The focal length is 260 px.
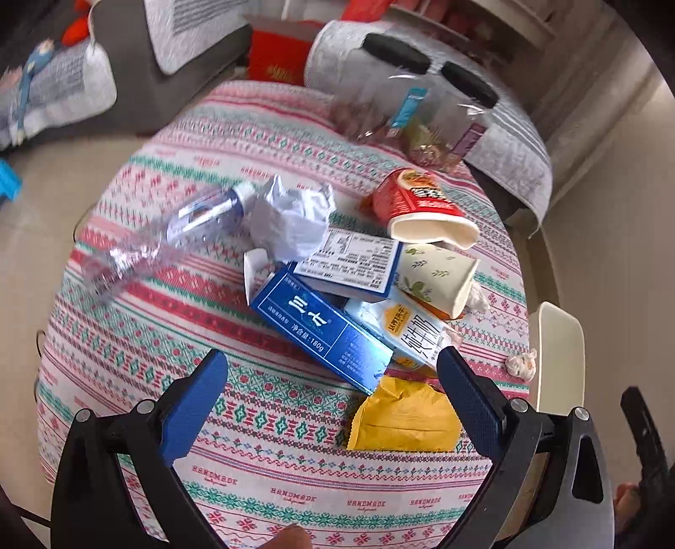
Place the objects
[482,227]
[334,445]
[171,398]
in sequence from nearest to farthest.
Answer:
[171,398]
[334,445]
[482,227]

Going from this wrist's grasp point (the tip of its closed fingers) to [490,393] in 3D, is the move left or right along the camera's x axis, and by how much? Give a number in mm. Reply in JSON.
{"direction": "right", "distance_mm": 56}

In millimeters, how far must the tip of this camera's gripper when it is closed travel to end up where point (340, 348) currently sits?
49

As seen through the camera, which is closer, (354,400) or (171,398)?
(171,398)

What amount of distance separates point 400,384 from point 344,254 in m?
0.132

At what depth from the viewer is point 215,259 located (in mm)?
231

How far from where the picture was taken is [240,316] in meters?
0.219

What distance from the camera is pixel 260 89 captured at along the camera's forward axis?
34.0 cm

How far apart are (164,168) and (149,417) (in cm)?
30.5

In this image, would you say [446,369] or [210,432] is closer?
[446,369]

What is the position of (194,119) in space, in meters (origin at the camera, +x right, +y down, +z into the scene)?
(-0.206, -0.237, 0.293)

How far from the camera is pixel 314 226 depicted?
0.192m

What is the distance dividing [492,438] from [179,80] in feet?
2.911

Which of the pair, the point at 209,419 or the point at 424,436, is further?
the point at 424,436

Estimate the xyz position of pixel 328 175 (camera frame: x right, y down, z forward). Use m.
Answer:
(-0.005, -0.125, 0.299)

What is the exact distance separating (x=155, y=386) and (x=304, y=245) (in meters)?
0.181

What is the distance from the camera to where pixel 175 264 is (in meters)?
0.218

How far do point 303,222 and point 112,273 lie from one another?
0.198 m

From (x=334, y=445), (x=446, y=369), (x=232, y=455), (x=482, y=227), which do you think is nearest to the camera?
(x=446, y=369)

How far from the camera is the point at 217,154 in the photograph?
27.5 centimetres

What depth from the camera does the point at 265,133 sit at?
0.304 meters

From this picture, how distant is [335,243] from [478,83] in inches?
12.03

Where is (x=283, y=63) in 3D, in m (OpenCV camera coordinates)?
(-0.144, -0.630, 0.556)

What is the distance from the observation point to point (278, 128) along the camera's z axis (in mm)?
312

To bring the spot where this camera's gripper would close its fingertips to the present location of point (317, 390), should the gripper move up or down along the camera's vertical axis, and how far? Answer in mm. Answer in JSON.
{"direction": "down", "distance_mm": 62}

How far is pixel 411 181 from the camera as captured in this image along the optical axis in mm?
241

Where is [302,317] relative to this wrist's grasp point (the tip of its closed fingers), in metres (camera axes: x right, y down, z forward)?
(-0.020, -0.008, 0.048)
